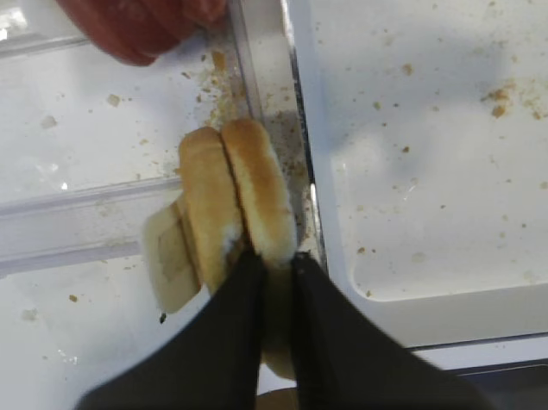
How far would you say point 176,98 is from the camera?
0.611 feet

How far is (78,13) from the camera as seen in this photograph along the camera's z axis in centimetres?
12.3

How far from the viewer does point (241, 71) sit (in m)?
0.180

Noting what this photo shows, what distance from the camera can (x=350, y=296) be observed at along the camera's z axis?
0.712 feet

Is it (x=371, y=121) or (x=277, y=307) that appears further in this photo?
(x=371, y=121)

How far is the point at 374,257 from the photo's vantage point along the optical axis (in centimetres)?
20.9

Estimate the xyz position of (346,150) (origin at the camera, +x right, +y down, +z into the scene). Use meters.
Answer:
(0.033, -0.025, 0.189)

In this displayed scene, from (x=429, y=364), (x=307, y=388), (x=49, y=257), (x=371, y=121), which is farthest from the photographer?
(x=49, y=257)

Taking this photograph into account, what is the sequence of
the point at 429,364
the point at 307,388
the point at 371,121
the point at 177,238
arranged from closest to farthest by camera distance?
the point at 429,364
the point at 307,388
the point at 177,238
the point at 371,121

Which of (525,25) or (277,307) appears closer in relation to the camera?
(277,307)

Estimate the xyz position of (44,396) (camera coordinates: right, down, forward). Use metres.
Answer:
(-0.136, 0.113, 0.257)

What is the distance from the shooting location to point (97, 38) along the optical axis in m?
0.130

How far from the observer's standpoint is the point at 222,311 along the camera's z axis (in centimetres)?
8.5

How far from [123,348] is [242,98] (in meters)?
0.155

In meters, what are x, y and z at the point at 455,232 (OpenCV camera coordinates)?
(0.086, 0.013, 0.202)

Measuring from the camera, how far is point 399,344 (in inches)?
2.82

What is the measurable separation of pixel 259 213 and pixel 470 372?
0.187m

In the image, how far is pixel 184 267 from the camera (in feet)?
0.518

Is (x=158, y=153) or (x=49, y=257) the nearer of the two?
(x=158, y=153)

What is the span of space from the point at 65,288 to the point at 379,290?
164 millimetres

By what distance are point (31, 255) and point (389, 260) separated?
7.13 inches

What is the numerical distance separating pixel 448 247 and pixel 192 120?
13.5 cm

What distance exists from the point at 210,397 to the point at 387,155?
0.153 metres
